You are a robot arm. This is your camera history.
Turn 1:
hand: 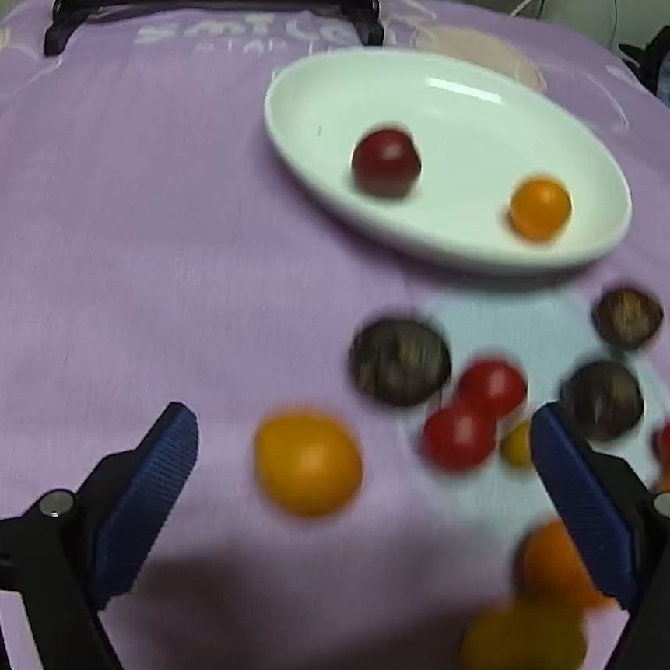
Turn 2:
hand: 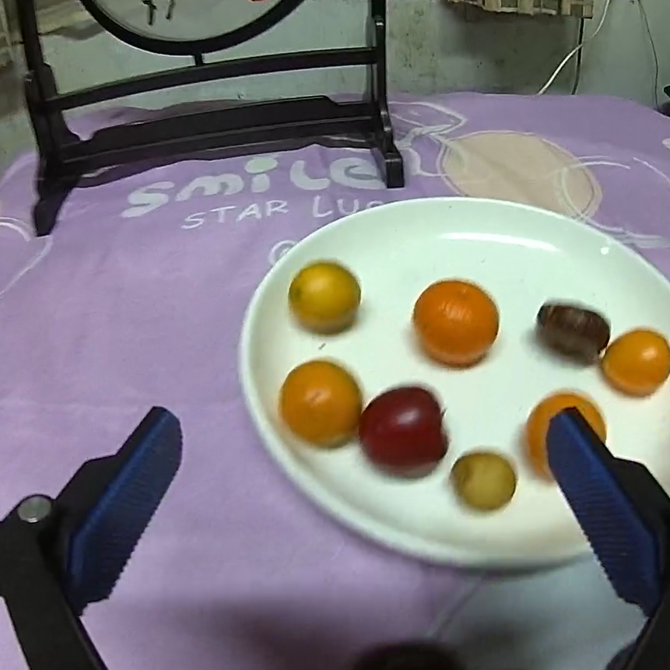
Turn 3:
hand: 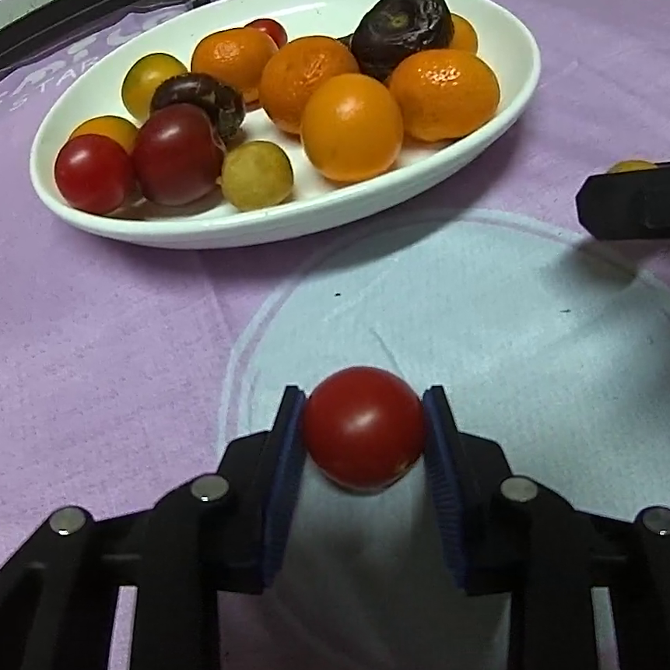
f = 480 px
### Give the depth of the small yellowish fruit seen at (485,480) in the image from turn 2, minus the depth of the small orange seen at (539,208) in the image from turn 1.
-8.0 cm

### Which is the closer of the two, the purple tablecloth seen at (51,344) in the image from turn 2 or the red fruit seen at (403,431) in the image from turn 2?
the red fruit

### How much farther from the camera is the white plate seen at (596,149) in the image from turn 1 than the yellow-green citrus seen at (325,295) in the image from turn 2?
7.7 cm

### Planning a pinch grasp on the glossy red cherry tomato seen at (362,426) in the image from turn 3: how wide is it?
~2.9 cm

